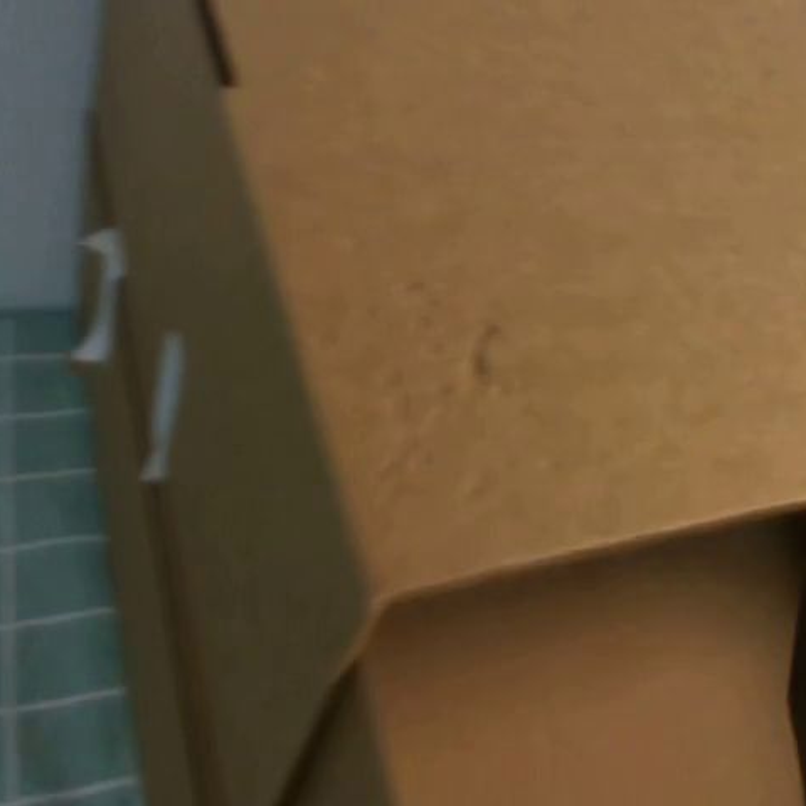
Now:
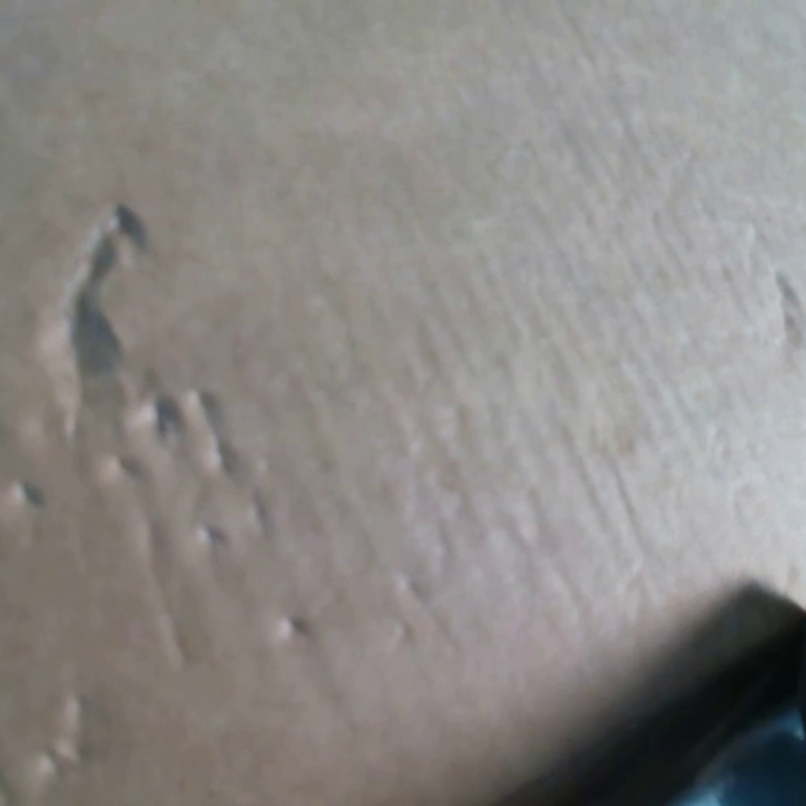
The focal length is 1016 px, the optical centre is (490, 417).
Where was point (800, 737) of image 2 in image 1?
moved
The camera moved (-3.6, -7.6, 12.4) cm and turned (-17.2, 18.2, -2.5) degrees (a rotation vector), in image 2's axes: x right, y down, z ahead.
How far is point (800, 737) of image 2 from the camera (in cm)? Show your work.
In image 1: it moved, so can't triangulate
Depth ≈ 11.0 cm
